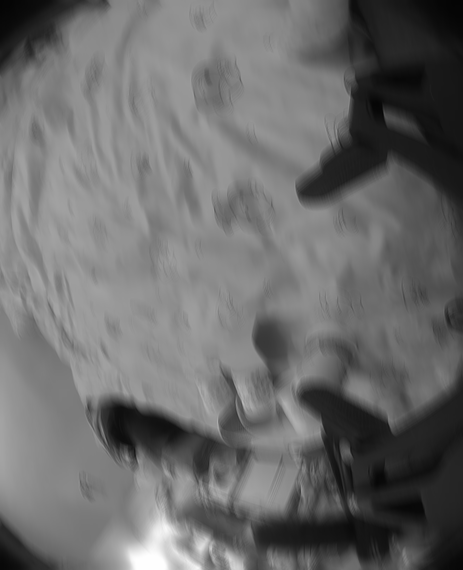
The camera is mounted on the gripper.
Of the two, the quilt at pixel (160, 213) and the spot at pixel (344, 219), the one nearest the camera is the spot at pixel (344, 219).
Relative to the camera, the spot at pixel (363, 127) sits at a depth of 0.05 m.
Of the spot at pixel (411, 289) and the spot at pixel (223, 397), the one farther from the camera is the spot at pixel (223, 397).
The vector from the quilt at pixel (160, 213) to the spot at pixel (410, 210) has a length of 0.27 m.
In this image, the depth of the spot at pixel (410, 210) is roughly 0.14 m.
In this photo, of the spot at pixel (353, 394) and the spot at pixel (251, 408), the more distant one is the spot at pixel (251, 408).
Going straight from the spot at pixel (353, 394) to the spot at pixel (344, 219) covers 0.26 m.
